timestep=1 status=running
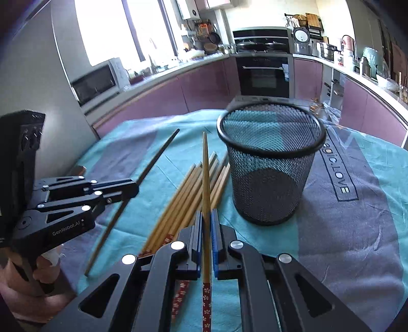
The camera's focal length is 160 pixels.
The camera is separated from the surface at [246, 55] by 65.8 inches.
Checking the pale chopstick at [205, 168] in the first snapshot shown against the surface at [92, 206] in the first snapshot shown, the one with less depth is the surface at [92, 206] in the first snapshot shown.
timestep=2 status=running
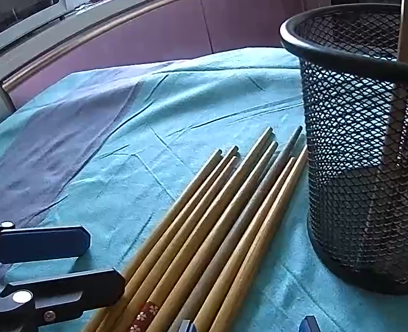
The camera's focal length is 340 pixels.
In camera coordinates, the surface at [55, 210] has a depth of 9.0 inches.
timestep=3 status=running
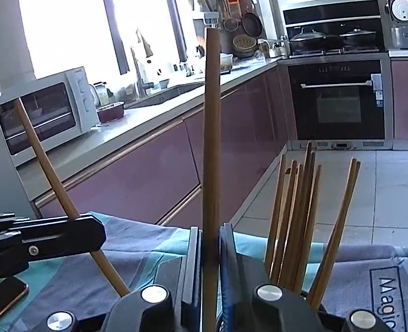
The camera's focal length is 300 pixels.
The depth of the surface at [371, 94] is 80.2 inches.
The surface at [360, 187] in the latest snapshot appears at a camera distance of 70.3 inches.
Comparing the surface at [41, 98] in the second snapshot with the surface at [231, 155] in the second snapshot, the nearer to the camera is the surface at [231, 155] in the second snapshot.
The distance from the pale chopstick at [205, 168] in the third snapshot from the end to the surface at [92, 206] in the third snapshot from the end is 4.2 inches.
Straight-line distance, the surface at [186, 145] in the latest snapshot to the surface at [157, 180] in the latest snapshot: 9.2 inches.
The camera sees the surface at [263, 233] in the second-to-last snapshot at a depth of 6.1 inches.
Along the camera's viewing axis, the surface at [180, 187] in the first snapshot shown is 8.2 inches out.
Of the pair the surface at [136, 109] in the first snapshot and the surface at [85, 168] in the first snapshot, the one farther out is the surface at [136, 109] in the first snapshot.
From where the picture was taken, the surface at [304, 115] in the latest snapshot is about 94.3 inches away.
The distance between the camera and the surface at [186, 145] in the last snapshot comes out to 50.3 inches.
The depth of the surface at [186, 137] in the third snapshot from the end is 11.7 inches.
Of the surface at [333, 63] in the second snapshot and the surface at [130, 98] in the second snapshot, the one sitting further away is the surface at [130, 98] in the second snapshot.
